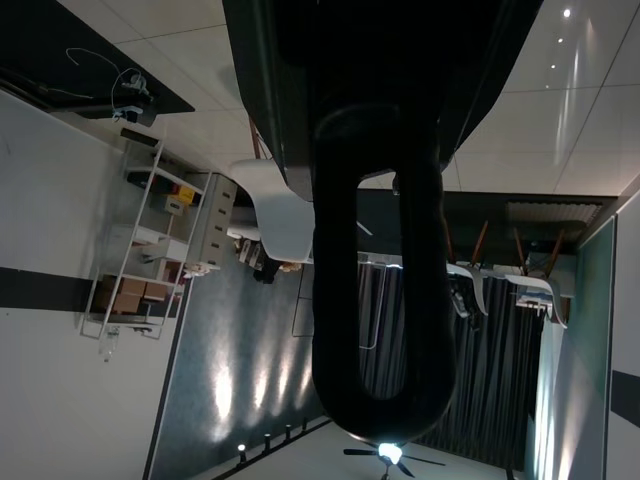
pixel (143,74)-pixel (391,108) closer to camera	pixel (391,108)
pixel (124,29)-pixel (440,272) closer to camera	pixel (440,272)
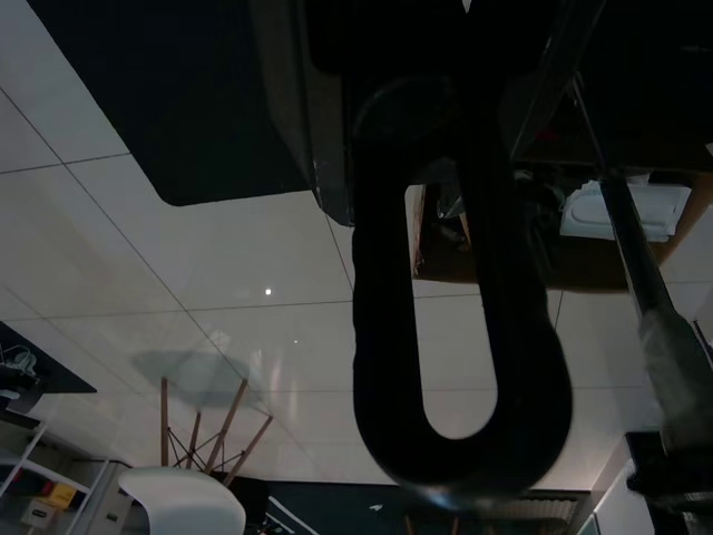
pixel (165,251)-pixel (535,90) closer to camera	pixel (535,90)
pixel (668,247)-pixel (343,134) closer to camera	pixel (343,134)
